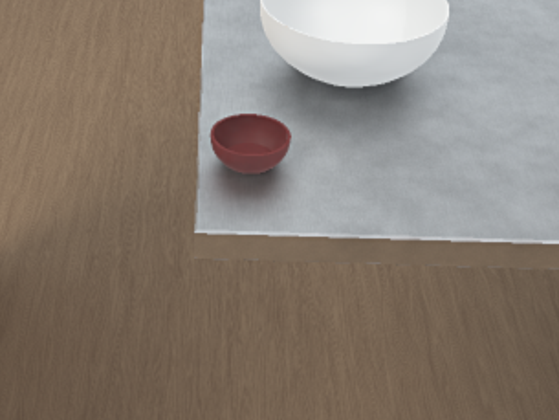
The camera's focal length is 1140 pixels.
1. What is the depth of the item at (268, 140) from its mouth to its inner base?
24 millimeters
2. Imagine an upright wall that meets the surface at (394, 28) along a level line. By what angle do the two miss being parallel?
46 deg
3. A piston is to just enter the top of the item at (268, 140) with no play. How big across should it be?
66 millimeters
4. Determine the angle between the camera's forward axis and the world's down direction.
55 deg
